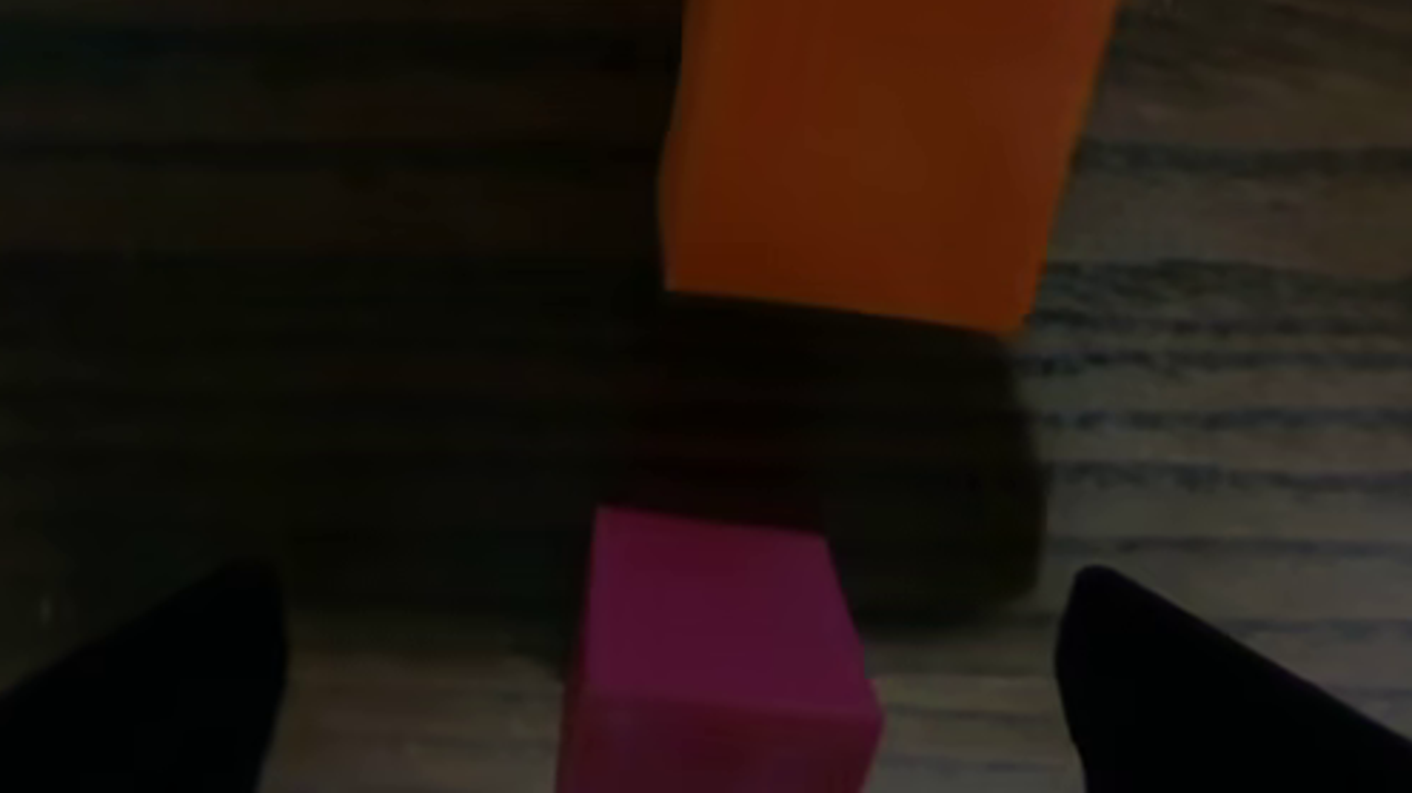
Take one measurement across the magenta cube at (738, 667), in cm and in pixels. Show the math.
True size ≈ 2.6 cm
Opposite edges: (579, 649), (868, 683)
Size in pixels = √((868 − 579)² + (683 − 649)²) = 291 px
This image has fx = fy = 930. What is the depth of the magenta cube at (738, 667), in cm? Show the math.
Distance = focal length × true size ÷ size in pixels = 930 × 2.6 ÷ 291 = 8.3 cm
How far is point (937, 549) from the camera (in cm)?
10.4
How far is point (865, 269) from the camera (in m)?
0.064
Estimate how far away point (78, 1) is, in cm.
8.2
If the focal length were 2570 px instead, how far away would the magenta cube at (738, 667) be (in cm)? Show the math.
Distance = focal length × true size ÷ size in pixels = 2570 × 2.6 ÷ 291 = 23.0 cm
